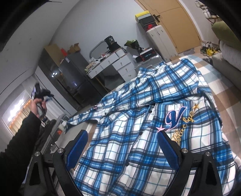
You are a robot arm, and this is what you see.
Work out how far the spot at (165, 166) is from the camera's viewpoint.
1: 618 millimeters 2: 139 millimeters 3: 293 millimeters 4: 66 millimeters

2

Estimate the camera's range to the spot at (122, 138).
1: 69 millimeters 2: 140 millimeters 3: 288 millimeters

3

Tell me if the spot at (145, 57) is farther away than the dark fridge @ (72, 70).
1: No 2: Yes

1

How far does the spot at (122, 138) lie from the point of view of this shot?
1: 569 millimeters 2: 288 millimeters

2

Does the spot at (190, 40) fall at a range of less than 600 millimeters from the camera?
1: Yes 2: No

2

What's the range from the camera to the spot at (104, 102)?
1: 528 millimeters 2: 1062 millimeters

1

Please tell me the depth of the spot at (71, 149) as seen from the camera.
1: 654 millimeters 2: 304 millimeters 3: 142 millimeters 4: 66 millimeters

4

